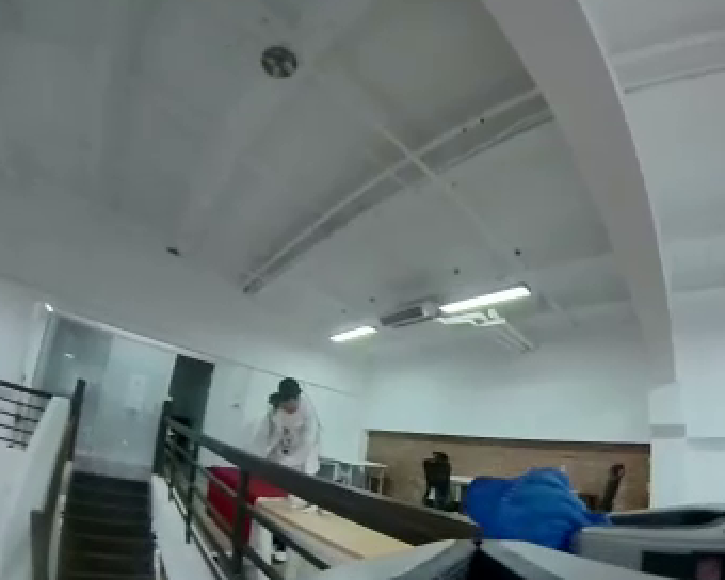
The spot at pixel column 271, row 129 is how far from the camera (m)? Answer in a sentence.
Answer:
From the viewpoint of this photo, the spot at pixel column 271, row 129 is 3.128 meters away.
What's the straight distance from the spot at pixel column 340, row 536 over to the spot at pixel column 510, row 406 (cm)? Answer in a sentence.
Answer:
The spot at pixel column 340, row 536 and the spot at pixel column 510, row 406 are 378.7 centimeters apart.
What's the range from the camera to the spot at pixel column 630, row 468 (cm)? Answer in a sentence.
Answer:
The z-distance from the camera to the spot at pixel column 630, row 468 is 245.7 centimeters.
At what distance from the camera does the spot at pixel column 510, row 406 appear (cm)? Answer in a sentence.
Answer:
The distance from the camera to the spot at pixel column 510, row 406 is 407.3 centimeters.
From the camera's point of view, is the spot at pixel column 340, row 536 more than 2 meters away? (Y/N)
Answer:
N
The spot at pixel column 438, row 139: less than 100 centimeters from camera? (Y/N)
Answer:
N
